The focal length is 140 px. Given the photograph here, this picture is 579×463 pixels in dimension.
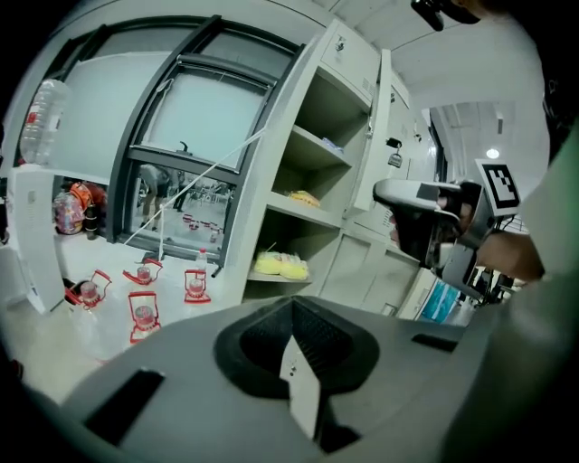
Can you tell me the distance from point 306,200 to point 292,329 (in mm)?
330

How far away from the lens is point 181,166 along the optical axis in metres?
0.720

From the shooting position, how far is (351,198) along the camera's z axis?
40.3cm

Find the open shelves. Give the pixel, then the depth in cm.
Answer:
[298,212], 33.4 cm

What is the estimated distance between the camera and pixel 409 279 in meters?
0.281

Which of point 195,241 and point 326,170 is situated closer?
point 326,170

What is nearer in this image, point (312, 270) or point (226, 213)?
point (312, 270)

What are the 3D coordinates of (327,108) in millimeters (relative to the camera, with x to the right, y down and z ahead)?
(147, -485, 419)

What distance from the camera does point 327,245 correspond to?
1.533ft

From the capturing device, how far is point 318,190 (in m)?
0.586

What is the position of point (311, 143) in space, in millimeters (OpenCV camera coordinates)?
(66, -267, 371)

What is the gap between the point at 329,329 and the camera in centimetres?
6.7

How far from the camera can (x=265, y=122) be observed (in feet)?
2.672

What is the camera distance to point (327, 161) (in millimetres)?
468

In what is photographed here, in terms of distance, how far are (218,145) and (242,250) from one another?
912 millimetres

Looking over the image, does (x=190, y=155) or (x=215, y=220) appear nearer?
(x=190, y=155)

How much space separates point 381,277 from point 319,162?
0.461m

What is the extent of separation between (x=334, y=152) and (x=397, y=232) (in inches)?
13.62
